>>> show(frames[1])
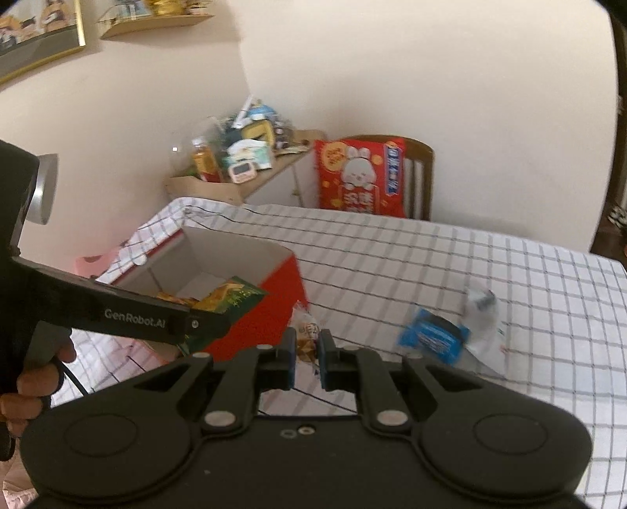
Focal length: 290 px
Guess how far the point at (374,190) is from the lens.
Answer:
41.2 in
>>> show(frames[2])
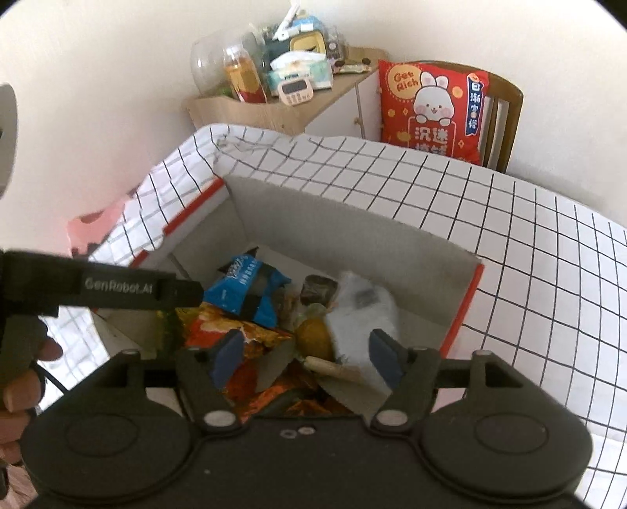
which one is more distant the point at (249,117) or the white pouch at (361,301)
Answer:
the point at (249,117)
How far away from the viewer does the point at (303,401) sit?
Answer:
7.7 in
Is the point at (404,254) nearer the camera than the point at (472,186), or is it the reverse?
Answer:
the point at (404,254)
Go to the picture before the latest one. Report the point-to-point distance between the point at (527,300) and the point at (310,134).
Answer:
41.4 in
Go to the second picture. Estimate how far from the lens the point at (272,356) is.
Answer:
10.1 in
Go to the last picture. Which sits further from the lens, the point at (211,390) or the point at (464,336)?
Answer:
the point at (464,336)
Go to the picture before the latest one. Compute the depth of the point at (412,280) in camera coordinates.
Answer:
17.5 in
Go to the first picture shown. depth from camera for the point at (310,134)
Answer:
45.0 in
